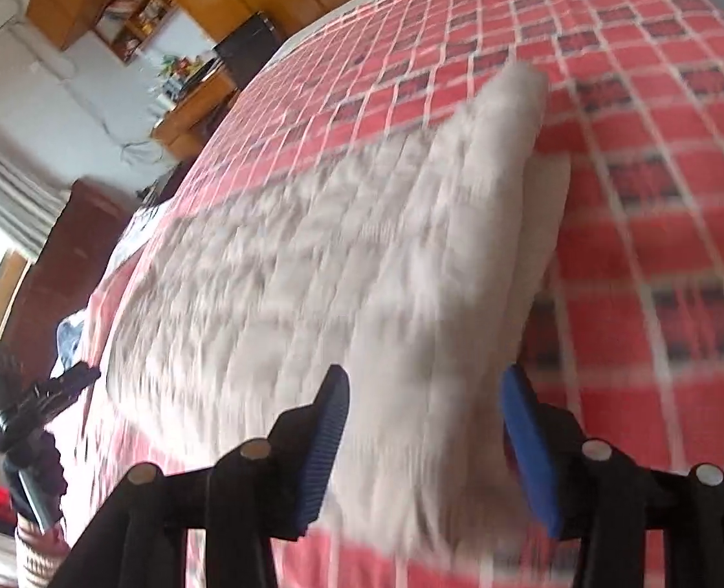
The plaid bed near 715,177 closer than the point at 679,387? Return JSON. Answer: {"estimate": false}
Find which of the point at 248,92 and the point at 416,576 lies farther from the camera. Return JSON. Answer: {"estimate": "point at 248,92"}
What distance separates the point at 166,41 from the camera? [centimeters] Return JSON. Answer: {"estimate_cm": 262.5}
